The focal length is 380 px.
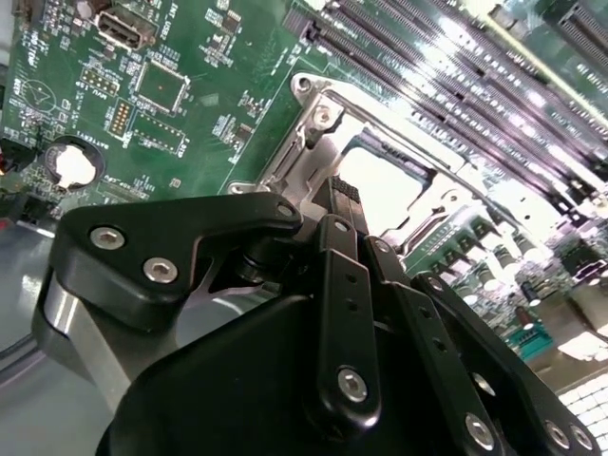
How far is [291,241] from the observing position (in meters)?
0.111

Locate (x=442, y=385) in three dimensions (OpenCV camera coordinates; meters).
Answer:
(0.027, 0.031, 0.072)

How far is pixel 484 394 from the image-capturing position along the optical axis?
9.3cm

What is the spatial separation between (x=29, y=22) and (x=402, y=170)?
0.480 feet

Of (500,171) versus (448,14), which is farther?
(500,171)

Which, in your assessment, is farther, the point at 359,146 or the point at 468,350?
the point at 359,146

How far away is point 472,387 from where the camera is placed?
0.076 metres

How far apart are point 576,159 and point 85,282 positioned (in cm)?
18.4

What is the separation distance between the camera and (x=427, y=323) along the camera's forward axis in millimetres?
90

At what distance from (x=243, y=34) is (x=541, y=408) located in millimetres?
139

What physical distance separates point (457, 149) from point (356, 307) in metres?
0.103

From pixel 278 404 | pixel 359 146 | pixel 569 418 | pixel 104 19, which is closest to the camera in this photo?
pixel 278 404

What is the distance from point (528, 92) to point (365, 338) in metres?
0.123

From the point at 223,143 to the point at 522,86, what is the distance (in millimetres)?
118

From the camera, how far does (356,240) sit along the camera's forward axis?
4.79 inches

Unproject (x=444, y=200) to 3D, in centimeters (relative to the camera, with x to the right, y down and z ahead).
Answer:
(6.3, -1.1, 16.7)

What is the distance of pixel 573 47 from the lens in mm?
132

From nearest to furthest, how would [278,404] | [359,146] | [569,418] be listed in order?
[278,404] < [569,418] < [359,146]

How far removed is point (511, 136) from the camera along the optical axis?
152mm

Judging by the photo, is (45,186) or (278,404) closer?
(278,404)

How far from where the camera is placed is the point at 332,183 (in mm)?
151

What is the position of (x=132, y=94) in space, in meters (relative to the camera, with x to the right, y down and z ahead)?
(-0.066, -0.051, 0.144)

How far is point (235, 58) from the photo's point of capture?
5.35 inches
